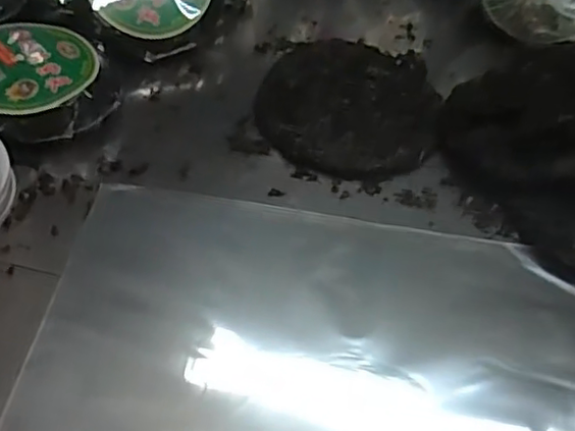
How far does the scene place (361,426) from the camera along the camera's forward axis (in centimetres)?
45.7

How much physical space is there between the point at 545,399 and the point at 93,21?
0.574 meters

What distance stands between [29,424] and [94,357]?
0.068 meters

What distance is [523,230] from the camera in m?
0.593

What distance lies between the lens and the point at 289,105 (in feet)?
2.208

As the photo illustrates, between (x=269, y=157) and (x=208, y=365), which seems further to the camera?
(x=269, y=157)

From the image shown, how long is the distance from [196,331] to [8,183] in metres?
0.225

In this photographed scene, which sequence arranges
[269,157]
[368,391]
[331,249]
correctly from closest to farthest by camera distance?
1. [368,391]
2. [331,249]
3. [269,157]

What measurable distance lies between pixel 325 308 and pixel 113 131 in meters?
0.294

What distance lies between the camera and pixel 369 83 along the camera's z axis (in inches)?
27.76

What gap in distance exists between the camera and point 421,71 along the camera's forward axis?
734 mm

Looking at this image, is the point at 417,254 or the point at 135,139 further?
the point at 135,139

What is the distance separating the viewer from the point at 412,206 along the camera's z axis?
0.615m

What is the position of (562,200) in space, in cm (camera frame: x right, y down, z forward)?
(25.0, -1.2, 58.4)

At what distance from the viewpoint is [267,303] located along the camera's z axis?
535 mm

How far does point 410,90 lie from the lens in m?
0.710

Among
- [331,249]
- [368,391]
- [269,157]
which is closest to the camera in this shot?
[368,391]

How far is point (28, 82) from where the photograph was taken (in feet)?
1.984

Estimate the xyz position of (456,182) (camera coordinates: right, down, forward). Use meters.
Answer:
(0.167, -0.030, 0.634)

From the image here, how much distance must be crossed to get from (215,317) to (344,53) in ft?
1.214

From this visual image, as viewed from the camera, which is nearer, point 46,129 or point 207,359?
point 207,359

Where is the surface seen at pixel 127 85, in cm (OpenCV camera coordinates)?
(-18.0, -14.4, 71.6)

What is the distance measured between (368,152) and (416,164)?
5.0 centimetres
